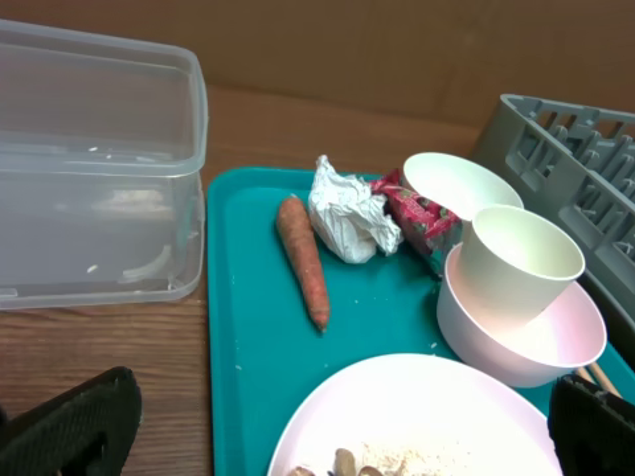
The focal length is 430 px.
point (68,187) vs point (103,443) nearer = point (103,443)
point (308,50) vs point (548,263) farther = point (308,50)
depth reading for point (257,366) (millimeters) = 267
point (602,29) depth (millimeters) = 585
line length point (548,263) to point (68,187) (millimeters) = 294
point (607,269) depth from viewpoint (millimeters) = 344
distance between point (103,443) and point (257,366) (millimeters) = 186
